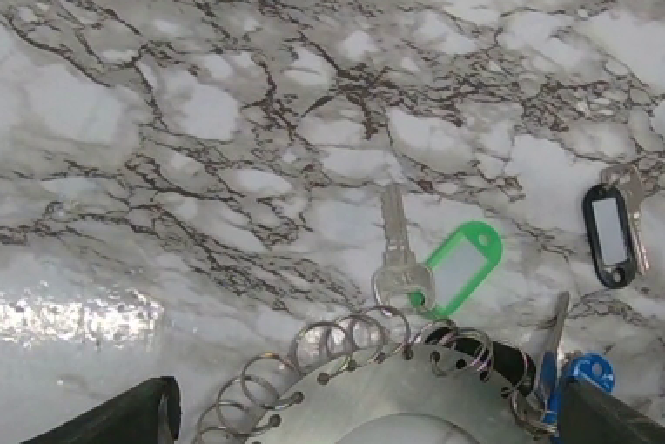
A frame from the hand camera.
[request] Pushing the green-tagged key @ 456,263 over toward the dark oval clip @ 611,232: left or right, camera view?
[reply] right
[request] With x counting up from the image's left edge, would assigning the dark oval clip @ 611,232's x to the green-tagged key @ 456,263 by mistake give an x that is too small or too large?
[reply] too large
